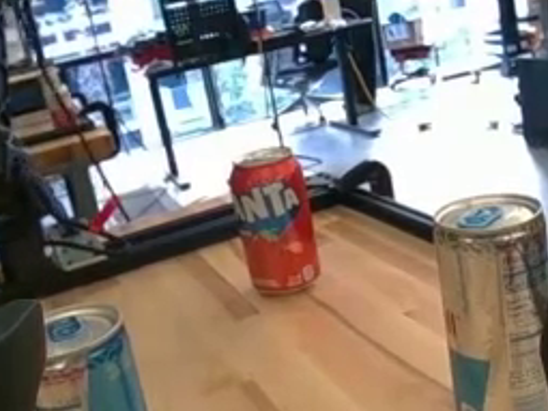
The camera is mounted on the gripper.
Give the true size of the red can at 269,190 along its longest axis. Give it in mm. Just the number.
126
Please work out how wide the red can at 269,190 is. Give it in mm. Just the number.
62
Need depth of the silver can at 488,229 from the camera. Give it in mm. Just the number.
326
